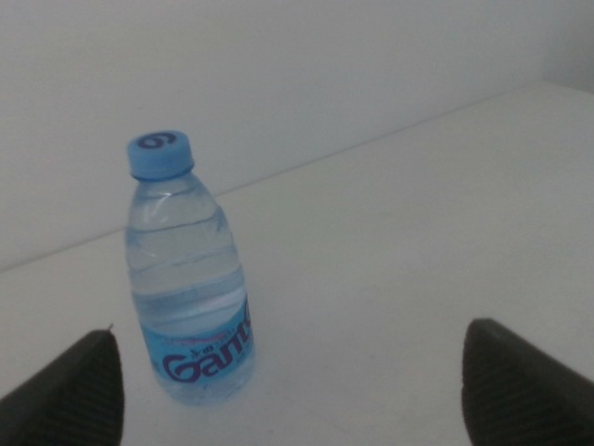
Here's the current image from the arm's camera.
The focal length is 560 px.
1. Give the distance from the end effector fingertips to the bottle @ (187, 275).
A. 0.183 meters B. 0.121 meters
A
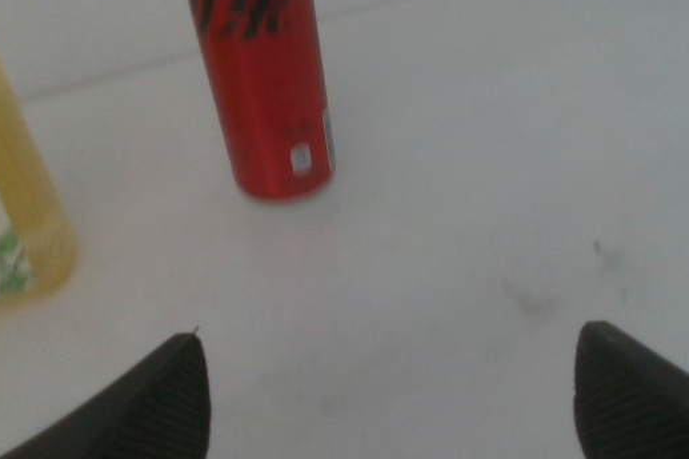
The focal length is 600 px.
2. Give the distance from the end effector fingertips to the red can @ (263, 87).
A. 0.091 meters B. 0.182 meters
B
